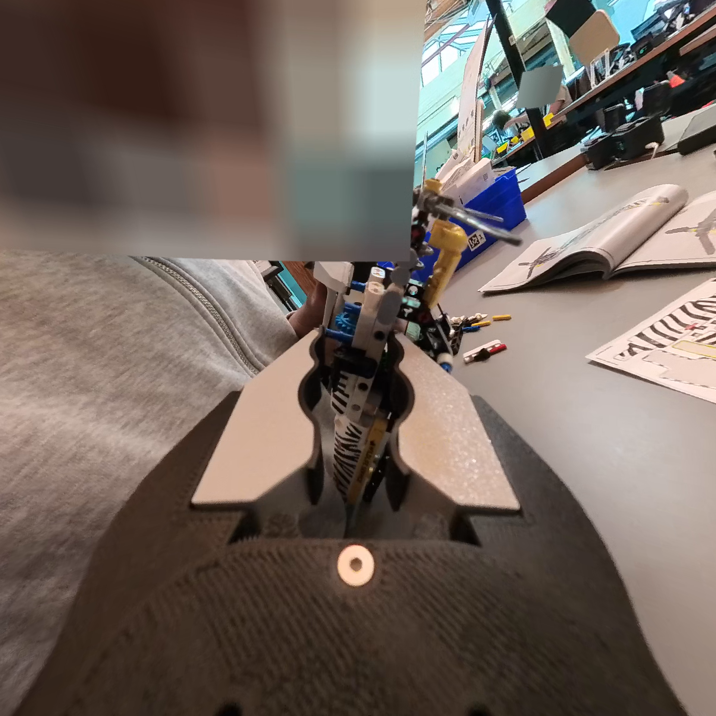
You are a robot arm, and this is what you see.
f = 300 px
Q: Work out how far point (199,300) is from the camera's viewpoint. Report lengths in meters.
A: about 0.21 meters
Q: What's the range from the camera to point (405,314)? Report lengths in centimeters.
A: about 14 centimeters
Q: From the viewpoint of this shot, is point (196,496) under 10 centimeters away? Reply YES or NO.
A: YES
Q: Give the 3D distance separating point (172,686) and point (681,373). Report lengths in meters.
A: about 0.25 meters
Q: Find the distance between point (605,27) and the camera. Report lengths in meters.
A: about 1.86 meters
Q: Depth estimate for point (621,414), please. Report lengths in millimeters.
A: about 172 millimeters
